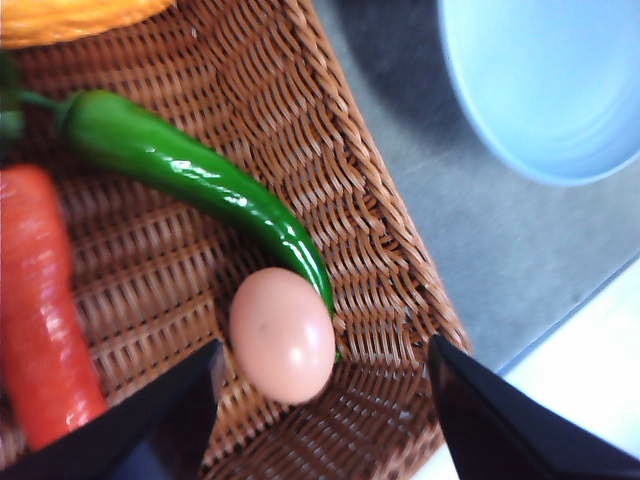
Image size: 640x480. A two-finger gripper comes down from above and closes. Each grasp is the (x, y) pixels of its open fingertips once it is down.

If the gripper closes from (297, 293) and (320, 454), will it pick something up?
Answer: No

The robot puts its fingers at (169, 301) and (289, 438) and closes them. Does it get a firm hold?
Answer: No

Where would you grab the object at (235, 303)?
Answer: [[264, 254], [289, 416]]

